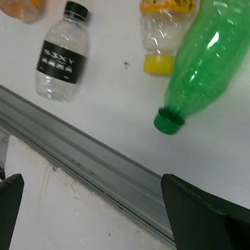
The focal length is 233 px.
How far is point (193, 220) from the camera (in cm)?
10.1
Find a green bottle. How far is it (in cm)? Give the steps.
Pixel: (210, 58)
Endpoints: (183, 39), (234, 75)
Apparent span = √((234 − 183)² + (75 − 39)²) = 62 px
Physical span ≈ 5.7 cm
Distance = focal length × physical span ÷ apparent span = 233 × 5.7 ÷ 62 = 21.4 cm
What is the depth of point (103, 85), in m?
0.334
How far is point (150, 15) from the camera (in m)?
0.229
